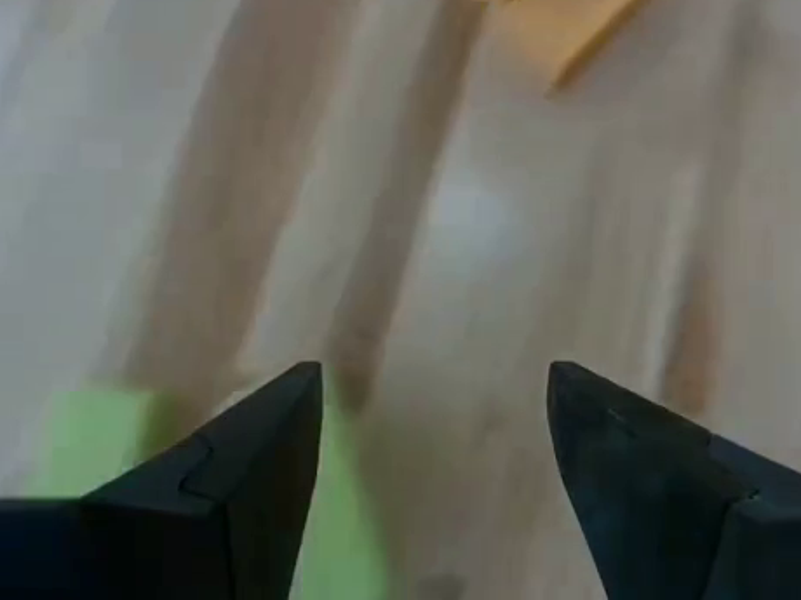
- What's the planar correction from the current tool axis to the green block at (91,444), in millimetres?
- left: 97 mm, down: 41 mm
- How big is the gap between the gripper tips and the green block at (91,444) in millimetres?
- 113 mm
